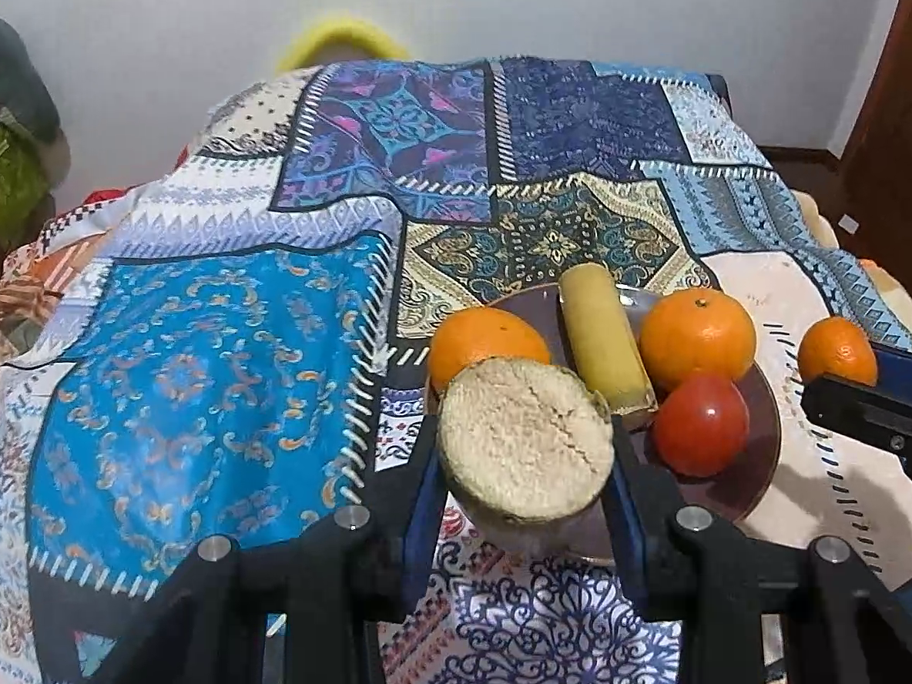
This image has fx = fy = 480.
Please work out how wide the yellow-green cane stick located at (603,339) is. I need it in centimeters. 3.7cm
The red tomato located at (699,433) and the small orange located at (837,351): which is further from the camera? the red tomato
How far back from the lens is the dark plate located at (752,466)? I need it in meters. 0.214m
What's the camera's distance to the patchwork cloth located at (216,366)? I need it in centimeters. 22.0cm
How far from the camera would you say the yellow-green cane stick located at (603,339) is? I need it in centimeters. 25.1cm
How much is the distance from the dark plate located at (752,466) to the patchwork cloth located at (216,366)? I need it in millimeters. 292mm
